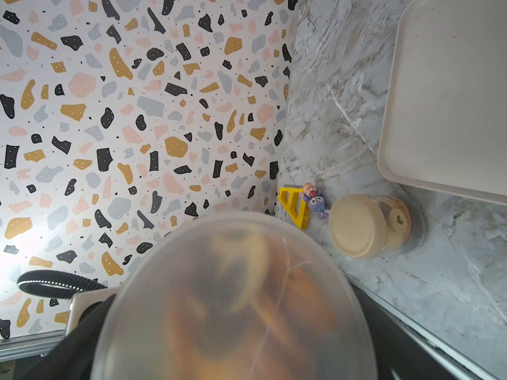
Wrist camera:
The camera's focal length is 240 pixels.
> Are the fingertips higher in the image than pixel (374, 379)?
Yes.
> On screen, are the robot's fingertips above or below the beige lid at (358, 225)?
The robot's fingertips appear below the beige lid at (358, 225) in the picture.
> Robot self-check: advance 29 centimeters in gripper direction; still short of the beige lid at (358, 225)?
no
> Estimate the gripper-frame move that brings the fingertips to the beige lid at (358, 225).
The gripper should go 16.0 centimeters to the right, 11.9 centimeters down and 19.5 centimeters forward.
